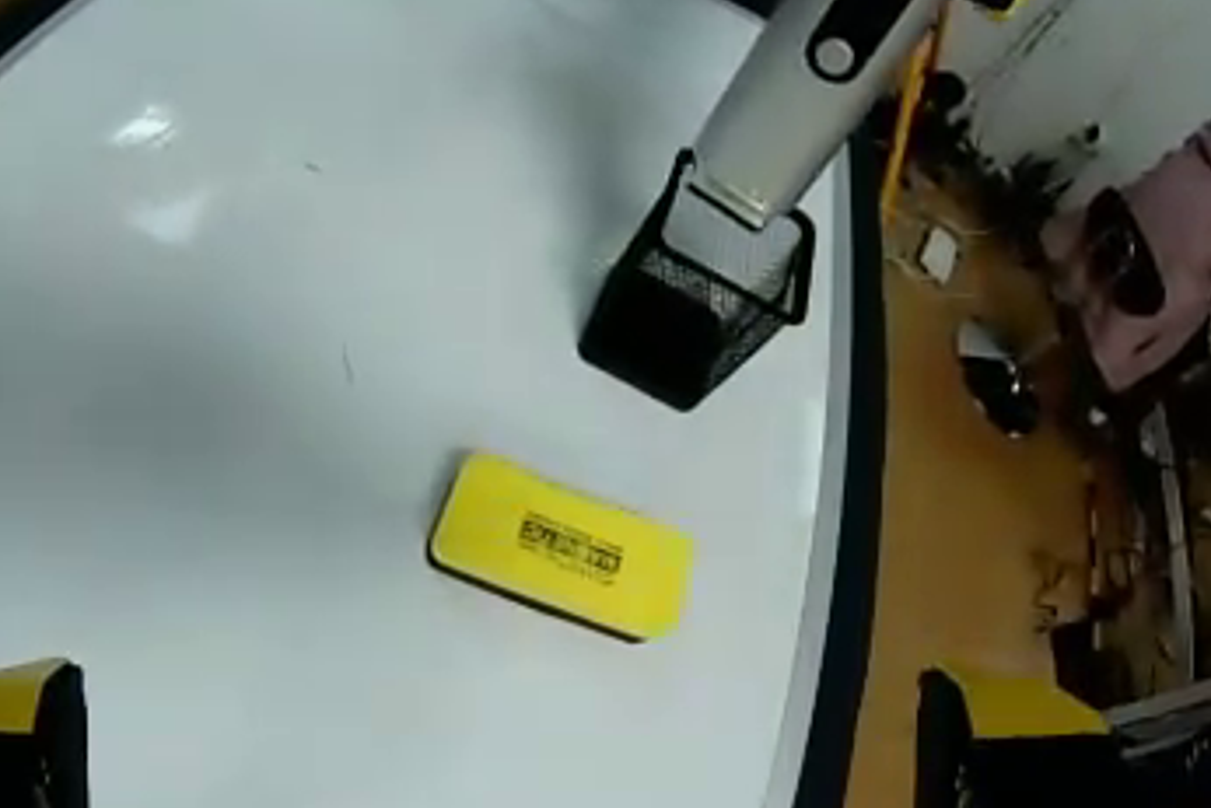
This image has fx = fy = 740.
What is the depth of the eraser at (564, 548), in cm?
31.9
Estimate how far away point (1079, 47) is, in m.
1.815
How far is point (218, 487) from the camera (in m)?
0.296
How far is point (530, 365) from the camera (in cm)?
37.0
